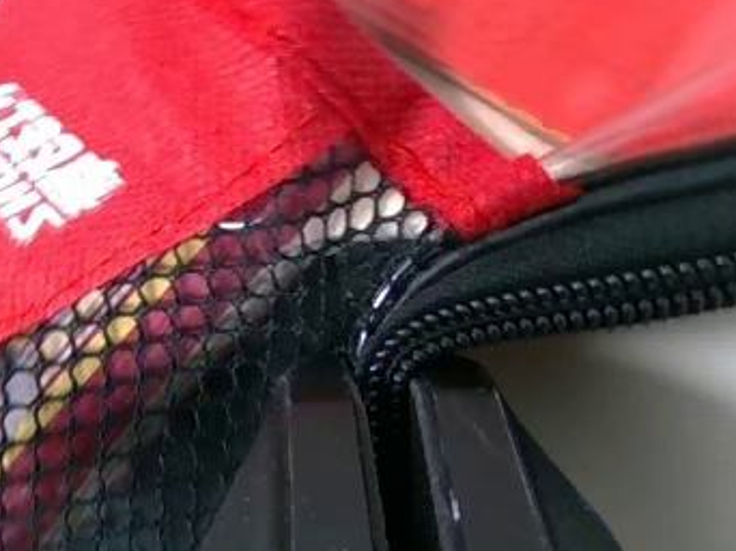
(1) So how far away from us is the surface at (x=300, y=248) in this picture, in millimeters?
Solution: ~96 mm
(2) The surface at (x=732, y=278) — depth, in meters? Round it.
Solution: ~0.08 m
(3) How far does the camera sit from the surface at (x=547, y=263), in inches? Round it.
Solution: ~3 in
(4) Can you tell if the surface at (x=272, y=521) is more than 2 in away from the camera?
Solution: yes
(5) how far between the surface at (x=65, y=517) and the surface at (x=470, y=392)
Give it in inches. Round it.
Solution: ~2 in
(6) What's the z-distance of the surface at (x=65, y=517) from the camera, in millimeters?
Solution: ~97 mm
